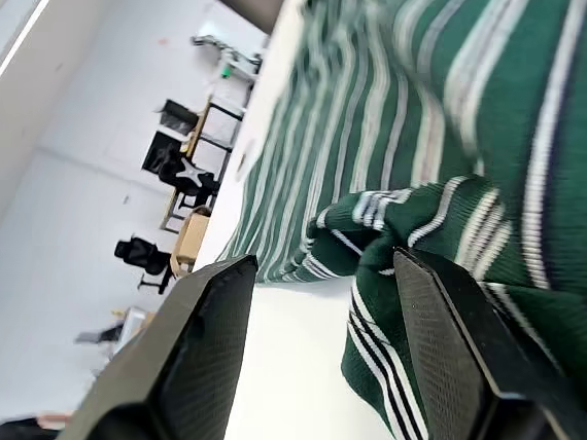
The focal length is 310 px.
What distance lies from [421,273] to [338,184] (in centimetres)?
12.1

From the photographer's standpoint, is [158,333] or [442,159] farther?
[442,159]

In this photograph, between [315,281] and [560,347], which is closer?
[560,347]

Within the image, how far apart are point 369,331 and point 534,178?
0.067 meters

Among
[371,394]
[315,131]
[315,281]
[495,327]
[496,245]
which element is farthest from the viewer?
[315,131]

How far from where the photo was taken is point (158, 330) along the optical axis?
5.9 cm

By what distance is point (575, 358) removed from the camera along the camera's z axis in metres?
0.058

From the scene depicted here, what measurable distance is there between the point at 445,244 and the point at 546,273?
31 mm

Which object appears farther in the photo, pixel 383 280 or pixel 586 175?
pixel 383 280

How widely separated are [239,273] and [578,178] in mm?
81

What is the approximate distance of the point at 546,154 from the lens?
7.0 centimetres

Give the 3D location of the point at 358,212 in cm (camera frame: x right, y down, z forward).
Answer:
(2.7, -0.3, 12.6)

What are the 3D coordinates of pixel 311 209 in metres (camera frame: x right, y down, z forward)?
(0.012, -0.007, 0.211)

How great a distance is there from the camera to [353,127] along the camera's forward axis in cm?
19.7

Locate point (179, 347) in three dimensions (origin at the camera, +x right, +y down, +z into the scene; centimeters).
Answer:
(-2.0, 2.3, 5.5)

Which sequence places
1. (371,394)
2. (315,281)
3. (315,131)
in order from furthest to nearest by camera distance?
(315,131) > (315,281) > (371,394)

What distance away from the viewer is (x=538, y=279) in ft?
0.217

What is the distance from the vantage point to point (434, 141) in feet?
0.420

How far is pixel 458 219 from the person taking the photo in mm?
91

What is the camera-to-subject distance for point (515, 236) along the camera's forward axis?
0.073 m

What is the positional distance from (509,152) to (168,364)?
9.0 cm

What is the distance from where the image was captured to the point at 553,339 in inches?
2.42
